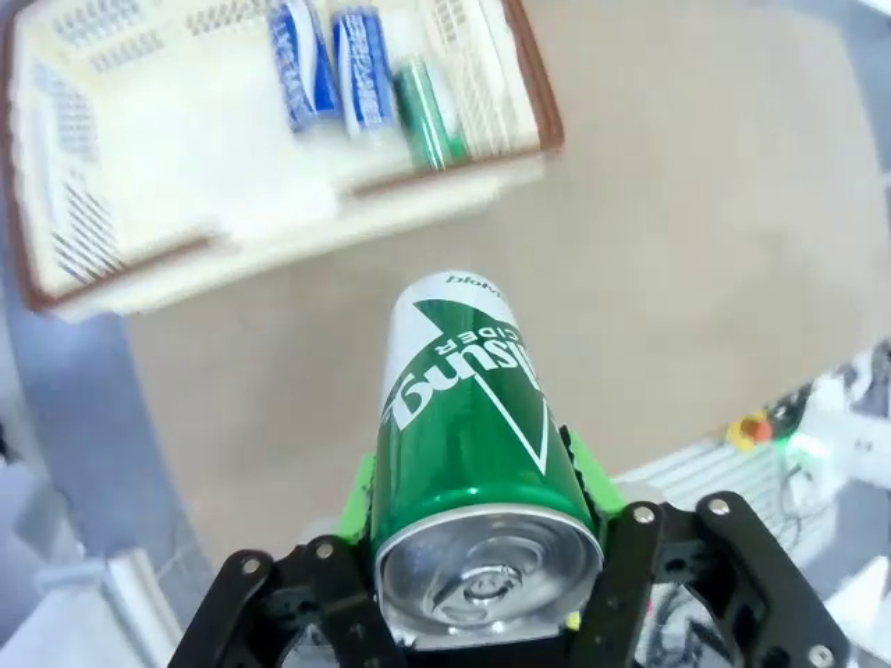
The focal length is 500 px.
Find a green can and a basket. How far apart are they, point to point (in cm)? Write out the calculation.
Green can: pixel (487, 550), depth ≈ 9.9 cm
Basket: pixel (153, 159), depth ≈ 42.9 cm
Difference across the image ≈ 38.5 cm
Depth difference = 42.9 - 9.9 = 33.0 cm
Straight-line distance = sqrt(difference across the image^2 + depth difference^2) = sqrt(38.5^2 + 33.0^2) = 50.7 cm
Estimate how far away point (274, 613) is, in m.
0.094
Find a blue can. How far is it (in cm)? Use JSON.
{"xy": [298, 42], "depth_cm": 39.5}
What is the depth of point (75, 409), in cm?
111.4
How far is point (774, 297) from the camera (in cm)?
60.6
